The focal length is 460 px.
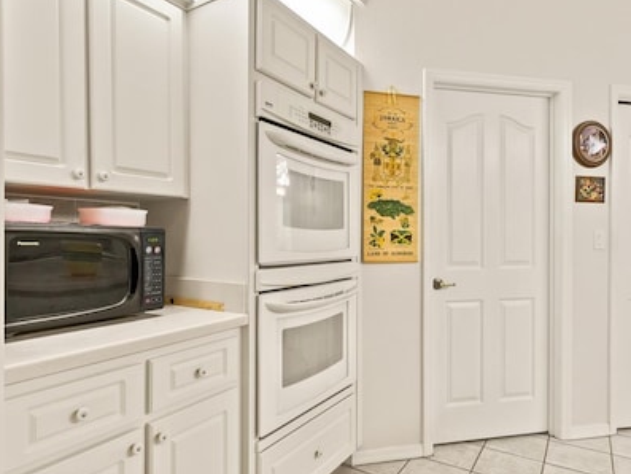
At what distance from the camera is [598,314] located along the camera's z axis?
2781mm

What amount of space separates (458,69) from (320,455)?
2.15 m

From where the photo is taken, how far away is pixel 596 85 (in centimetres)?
280

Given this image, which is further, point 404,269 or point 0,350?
point 404,269

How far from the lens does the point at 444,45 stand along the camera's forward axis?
2.61 meters

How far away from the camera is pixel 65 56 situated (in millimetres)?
1392

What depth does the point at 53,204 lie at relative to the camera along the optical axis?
170 cm

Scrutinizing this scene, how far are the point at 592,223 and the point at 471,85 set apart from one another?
111 cm

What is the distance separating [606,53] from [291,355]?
265 cm

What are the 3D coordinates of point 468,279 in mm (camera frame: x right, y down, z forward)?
(906, 251, 2713)

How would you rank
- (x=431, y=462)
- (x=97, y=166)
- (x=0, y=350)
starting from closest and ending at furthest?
(x=0, y=350), (x=97, y=166), (x=431, y=462)

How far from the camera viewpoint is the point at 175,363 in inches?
52.3

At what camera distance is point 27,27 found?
1.30 metres

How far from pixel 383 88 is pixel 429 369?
1563mm

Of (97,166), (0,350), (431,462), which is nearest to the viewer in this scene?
(0,350)

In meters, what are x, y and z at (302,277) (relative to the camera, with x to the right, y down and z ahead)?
(-0.05, 0.16, 1.84)

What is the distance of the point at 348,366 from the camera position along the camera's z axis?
2203 mm

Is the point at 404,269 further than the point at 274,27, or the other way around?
the point at 404,269

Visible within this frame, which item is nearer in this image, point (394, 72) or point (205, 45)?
point (205, 45)

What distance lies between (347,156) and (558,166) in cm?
140

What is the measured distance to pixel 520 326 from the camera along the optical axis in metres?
2.78

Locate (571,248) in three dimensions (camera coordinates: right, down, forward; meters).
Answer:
(1.52, 0.07, 2.73)

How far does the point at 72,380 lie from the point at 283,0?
1.86 m
